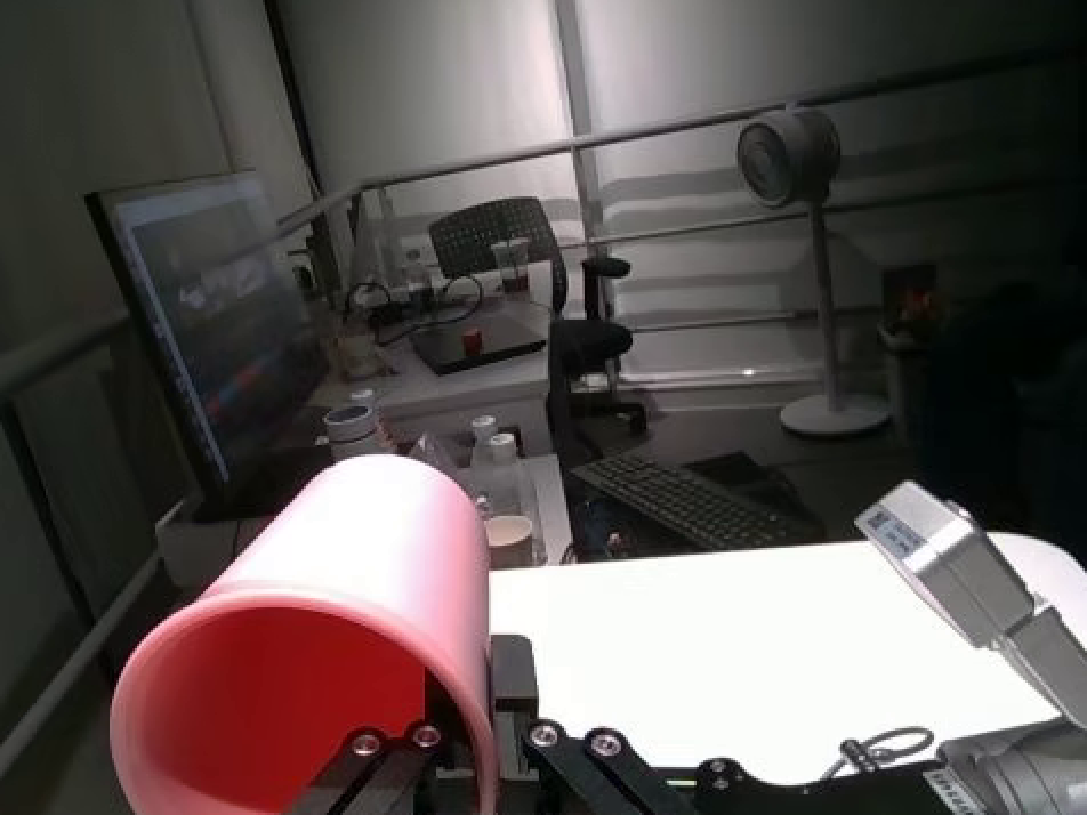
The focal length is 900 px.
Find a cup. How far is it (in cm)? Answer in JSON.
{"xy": [512, 535], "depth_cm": 108.3}
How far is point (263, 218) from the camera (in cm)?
149.5
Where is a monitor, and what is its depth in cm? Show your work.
Pixel: (197, 245)
Edges: (174, 184), (276, 443)
Span in pixels = sqrt((276 - 174)^2 + (443 - 184)^2) = 278 px
Actual span: about 36.2 cm
Depth = focal length * actual span / span in pixels = 900 * 36.2 / 278 = 117.2 cm
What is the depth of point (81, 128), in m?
1.672
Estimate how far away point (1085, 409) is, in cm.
149.9
